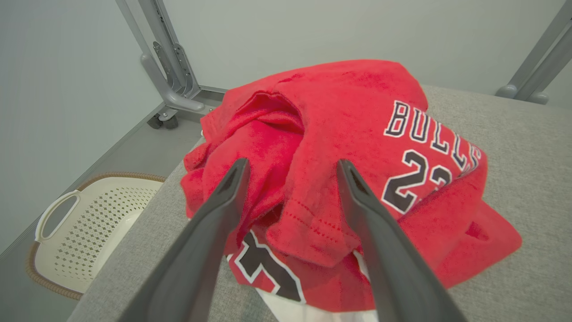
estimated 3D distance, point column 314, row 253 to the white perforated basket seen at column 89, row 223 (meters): 0.636
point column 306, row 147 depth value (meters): 0.095
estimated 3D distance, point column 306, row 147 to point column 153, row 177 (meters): 0.494
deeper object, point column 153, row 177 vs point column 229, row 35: point column 229, row 35
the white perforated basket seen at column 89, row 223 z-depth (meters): 0.494
